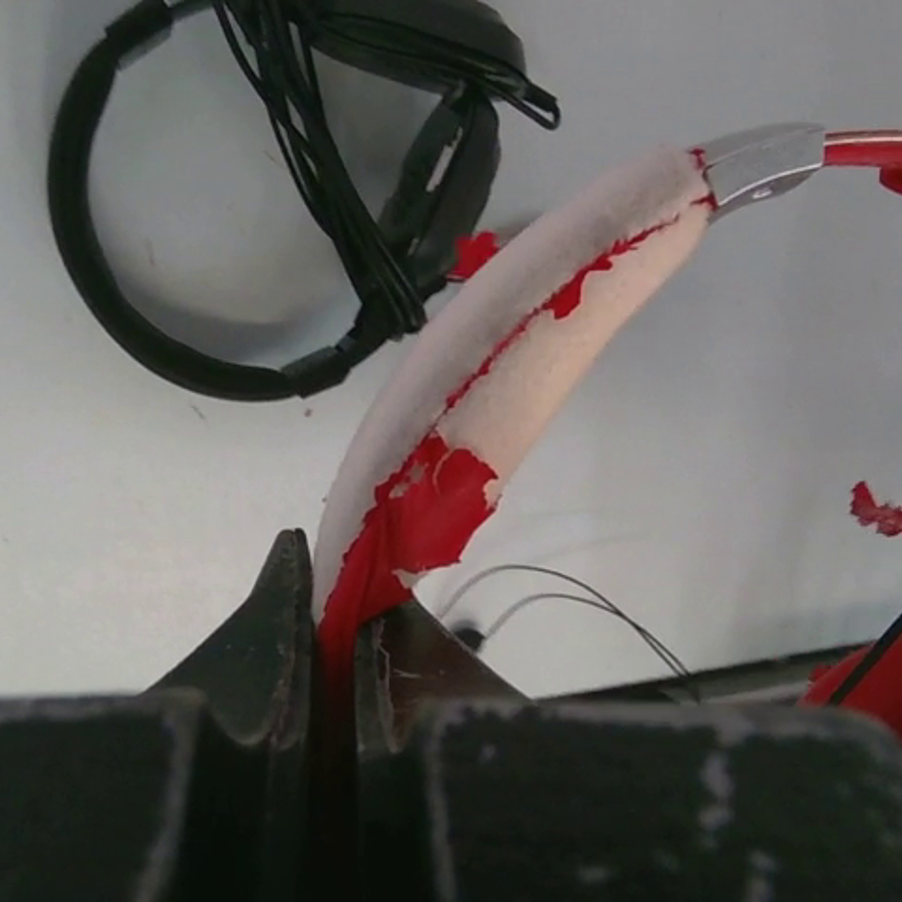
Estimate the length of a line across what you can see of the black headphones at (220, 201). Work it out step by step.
Physical size ≈ 16.4 cm
Edge pixels: (49, 201), (485, 201)
Size in pixels = 485 - 49 = 436 px
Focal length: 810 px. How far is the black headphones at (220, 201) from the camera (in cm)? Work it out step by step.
Distance from the camera = focal length · physical size / size in pixels = 810 · 16.4 / 436 = 30.5 cm
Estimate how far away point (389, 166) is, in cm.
36.3
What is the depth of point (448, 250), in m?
0.320
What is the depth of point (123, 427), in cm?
35.0
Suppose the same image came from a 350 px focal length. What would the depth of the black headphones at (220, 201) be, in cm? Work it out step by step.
Distance from the camera = focal length · physical size / size in pixels = 350 · 16.4 / 436 = 13.2 cm
